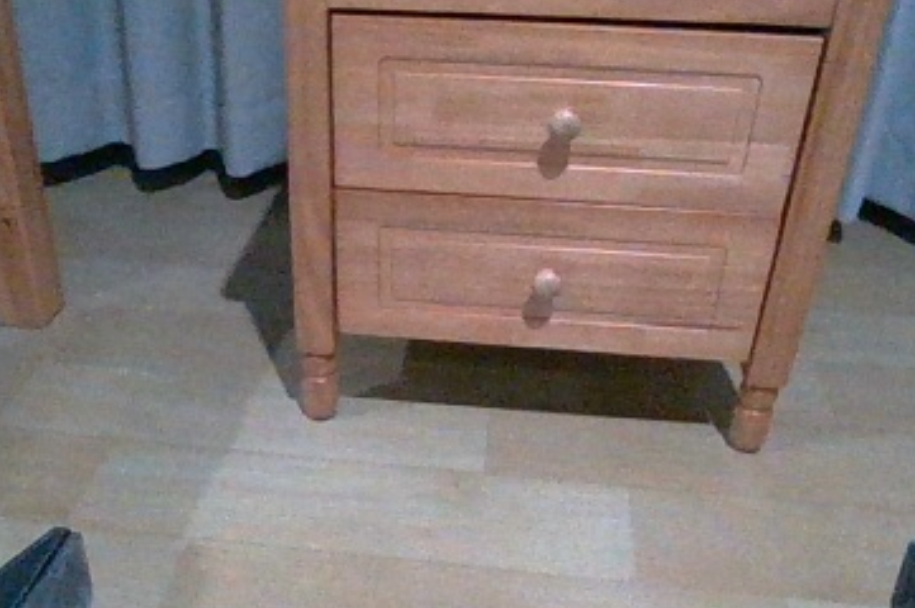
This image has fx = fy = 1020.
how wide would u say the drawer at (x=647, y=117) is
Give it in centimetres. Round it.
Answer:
14 centimetres
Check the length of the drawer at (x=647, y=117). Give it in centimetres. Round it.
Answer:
36 centimetres
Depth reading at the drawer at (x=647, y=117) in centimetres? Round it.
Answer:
77 centimetres
